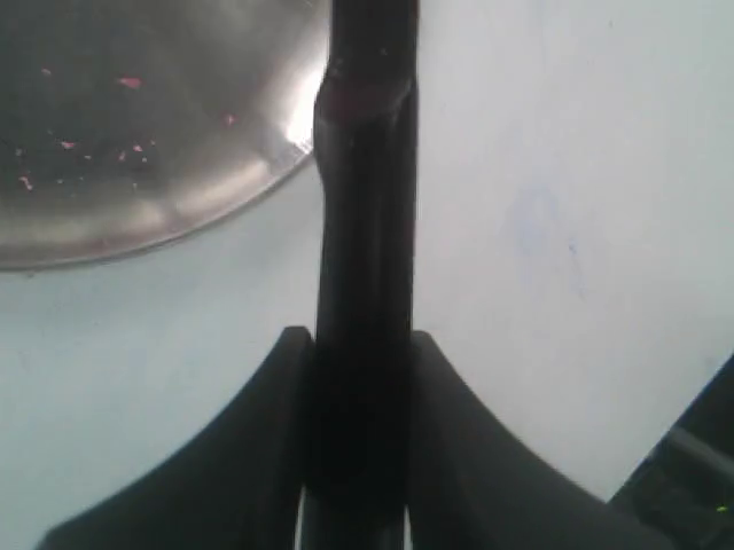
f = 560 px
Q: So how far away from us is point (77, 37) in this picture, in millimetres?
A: 185 mm
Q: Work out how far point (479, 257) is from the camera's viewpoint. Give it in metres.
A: 0.297 m
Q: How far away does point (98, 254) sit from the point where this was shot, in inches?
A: 7.9 in
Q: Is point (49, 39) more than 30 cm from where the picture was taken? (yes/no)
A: no
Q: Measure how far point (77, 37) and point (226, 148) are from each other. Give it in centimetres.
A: 6.0 cm
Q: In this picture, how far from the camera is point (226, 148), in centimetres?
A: 21.7 cm
